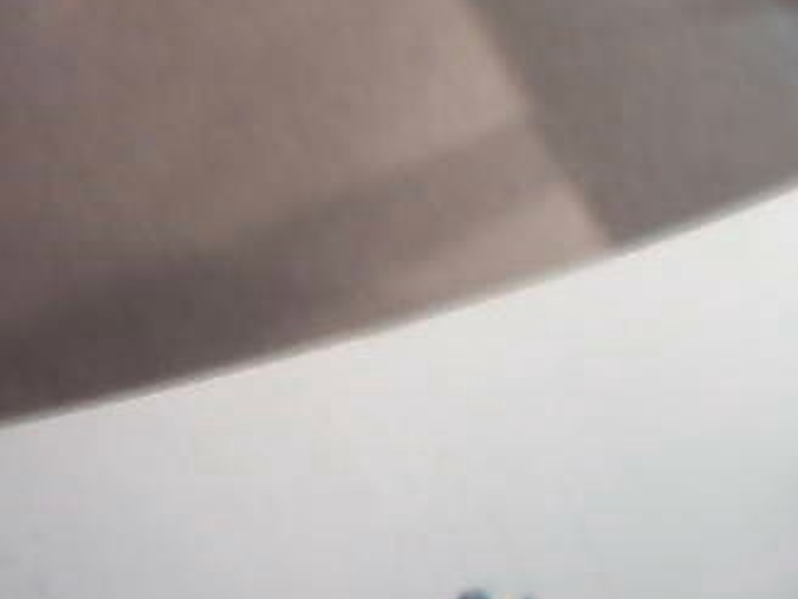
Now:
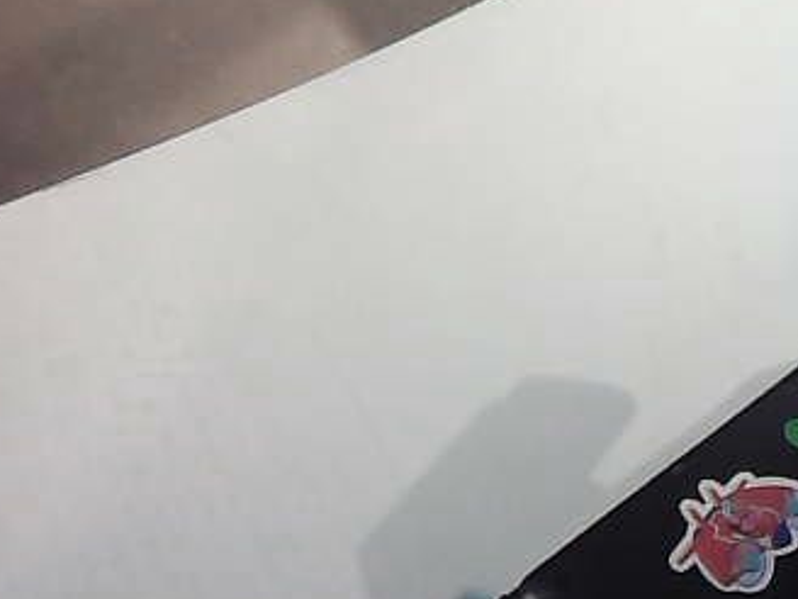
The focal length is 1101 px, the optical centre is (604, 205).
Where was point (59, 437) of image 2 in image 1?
[346, 554]
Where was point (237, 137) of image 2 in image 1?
[519, 308]
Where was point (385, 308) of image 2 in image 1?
[632, 480]
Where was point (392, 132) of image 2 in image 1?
[652, 319]
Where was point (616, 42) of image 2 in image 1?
out of view
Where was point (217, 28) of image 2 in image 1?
[473, 199]
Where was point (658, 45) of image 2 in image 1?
out of view
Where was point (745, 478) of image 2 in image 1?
out of view
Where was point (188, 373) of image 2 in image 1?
[457, 514]
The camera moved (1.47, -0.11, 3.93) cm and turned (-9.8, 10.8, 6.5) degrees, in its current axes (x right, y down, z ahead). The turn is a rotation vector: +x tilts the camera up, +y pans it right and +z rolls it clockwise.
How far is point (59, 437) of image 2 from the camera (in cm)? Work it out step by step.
Match in image 1: (346, 554)
Lens distortion: small
Corrected for the turn = (346, 554) rotated by (9.8, -10.8, -6.5) degrees = (163, 409)
Parallax in x = 163 − 59 = 104 px
Pixels from centre = 163 − 604 = -441 px
Depth = (focal length × move right − pixels from centre × move ahead) ÷ parallax = (1101 × 1.47 − (-441) × 3.93) ÷ 104 = (1618.47 − (-1733.13)) ÷ 104 = 3351.6 ÷ 104 = 32.2 cm
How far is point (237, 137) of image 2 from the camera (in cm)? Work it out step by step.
Match in image 1: (519, 308)
Lens distortion: small
Corrected for the turn = (519, 308) rotated by (9.8, -10.8, -6.5) degrees = (307, 141)
Parallax in x = 307 − 237 = 70 px
Pixels from centre = 307 − 604 = -297 px
Depth = (focal length × move right − pixels from centre × move ahead) ÷ parallax = (1101 × 1.47 − (-297) × 3.93) ÷ 70 = (1618.47 − (-1167.21)) ÷ 70 = 2785.68 ÷ 70 = 39.8 cm
